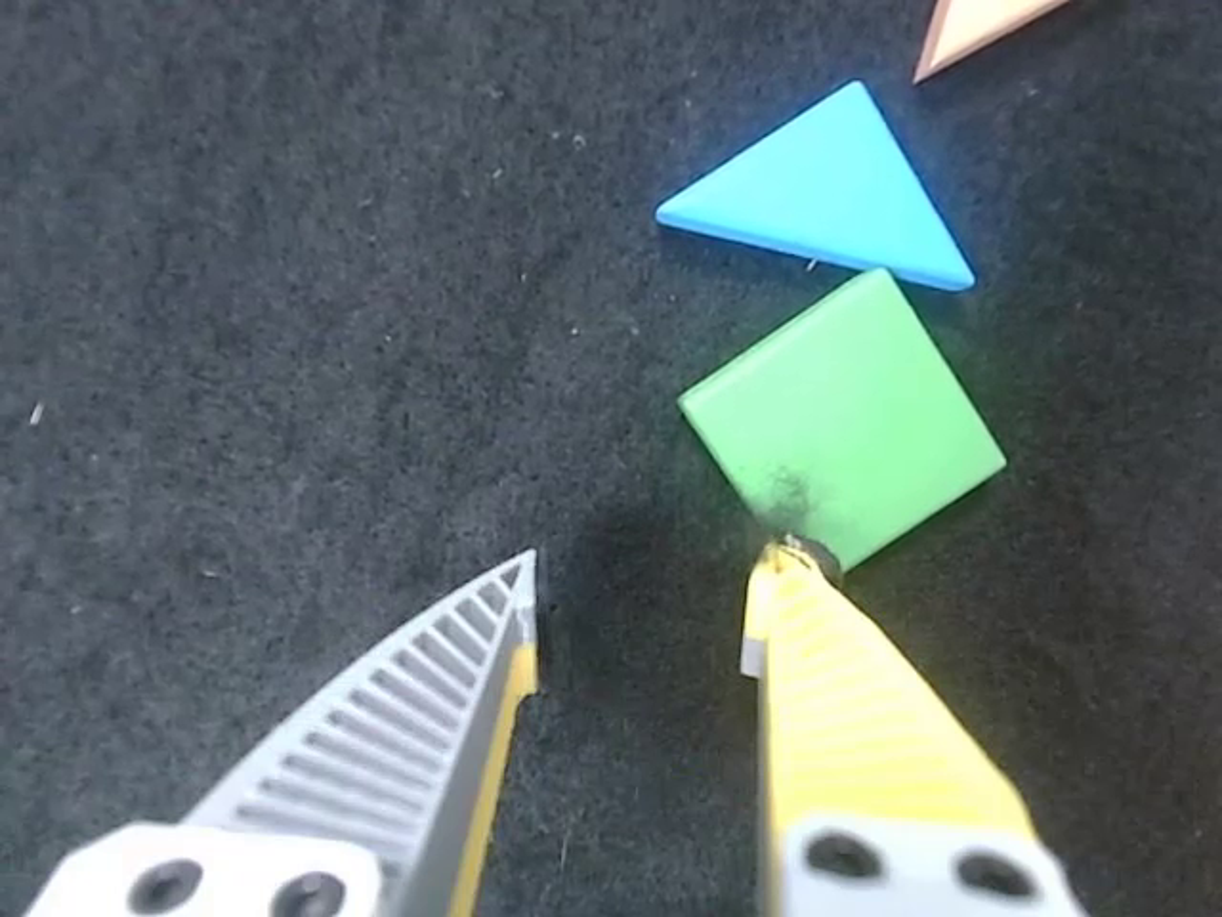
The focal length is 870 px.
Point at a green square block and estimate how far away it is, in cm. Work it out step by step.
Location: (842, 425)
Endpoints: (744, 496), (944, 362)
Apparent size = sqrt((944 - 744)**2 + (496 - 362)**2) = 241 px
Real size ~ 3.5 cm
Depth = focal length * real size / apparent size = 870 * 3.5 / 241 = 12.6 cm
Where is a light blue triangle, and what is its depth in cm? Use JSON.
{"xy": [825, 190], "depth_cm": 12.6}
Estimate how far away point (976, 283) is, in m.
0.132
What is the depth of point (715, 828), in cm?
13.8
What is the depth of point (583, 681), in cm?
13.6
